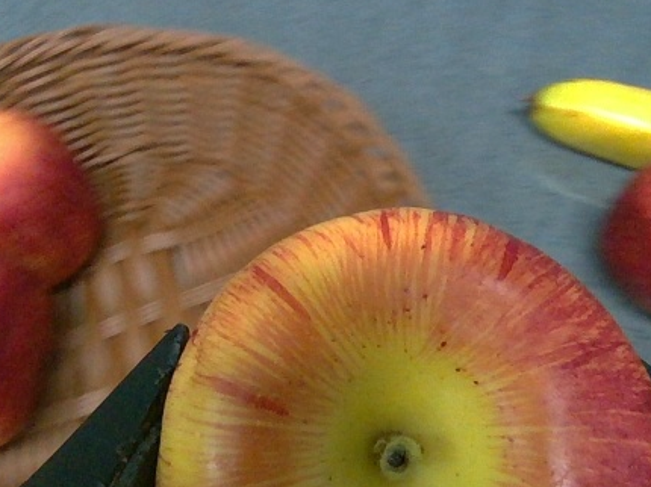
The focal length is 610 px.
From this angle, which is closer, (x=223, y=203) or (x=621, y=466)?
(x=621, y=466)

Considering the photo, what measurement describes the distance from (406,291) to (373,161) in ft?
0.558

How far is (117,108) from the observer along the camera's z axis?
0.281 metres

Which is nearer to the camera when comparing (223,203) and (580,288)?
(580,288)

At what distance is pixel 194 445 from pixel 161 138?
242 mm

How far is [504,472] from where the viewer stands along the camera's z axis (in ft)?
0.228

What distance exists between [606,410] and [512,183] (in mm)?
271

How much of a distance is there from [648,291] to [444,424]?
0.740 feet

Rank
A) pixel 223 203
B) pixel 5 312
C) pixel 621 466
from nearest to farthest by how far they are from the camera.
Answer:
1. pixel 621 466
2. pixel 5 312
3. pixel 223 203

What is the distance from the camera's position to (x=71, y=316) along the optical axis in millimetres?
248

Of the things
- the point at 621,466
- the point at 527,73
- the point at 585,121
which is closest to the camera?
the point at 621,466

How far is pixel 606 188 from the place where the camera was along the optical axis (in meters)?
0.330

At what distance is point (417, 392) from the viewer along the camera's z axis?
0.074m

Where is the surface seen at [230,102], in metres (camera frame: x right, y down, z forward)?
(-0.044, -0.065, 0.275)

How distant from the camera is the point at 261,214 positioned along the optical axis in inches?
11.03

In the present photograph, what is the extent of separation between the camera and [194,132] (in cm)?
28.8

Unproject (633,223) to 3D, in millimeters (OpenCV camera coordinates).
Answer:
(132, -9, 258)

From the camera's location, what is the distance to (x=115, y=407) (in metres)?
0.076

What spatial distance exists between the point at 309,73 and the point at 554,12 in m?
0.251

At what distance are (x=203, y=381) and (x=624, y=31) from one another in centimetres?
44.4

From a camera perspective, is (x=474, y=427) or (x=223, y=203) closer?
(x=474, y=427)

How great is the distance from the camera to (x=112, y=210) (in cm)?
27.8

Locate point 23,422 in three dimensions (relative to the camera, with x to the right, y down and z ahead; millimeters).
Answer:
(-100, 59, 202)
